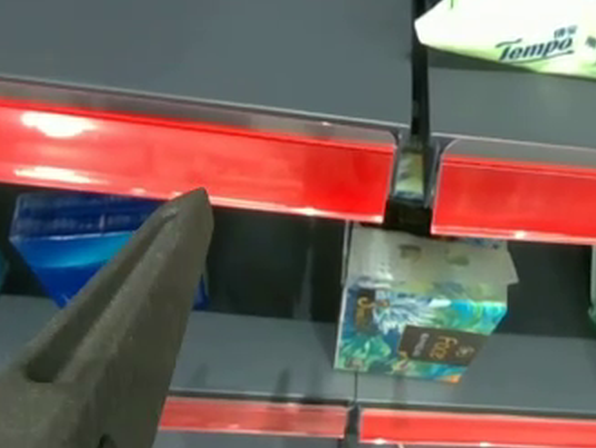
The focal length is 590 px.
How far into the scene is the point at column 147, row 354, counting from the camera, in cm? Approximately 9.7 centimetres
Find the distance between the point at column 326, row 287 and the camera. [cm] Approximately 64.6 centimetres
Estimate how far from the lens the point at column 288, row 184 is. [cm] Approximately 27.8 centimetres
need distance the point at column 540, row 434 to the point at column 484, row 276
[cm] Approximately 26.1 centimetres
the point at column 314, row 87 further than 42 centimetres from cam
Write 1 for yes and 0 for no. 0
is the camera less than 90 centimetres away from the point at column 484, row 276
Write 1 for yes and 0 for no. 1
